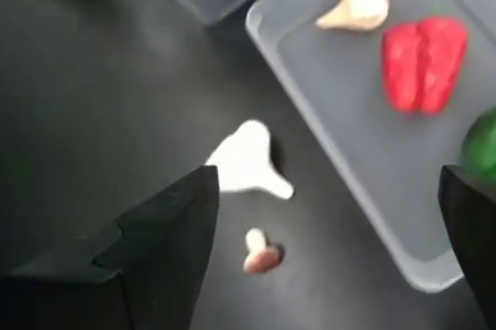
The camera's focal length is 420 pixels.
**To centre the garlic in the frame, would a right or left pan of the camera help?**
right

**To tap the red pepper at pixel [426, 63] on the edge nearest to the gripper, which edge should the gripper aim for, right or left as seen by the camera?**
left

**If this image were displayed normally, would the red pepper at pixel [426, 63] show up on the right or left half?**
right

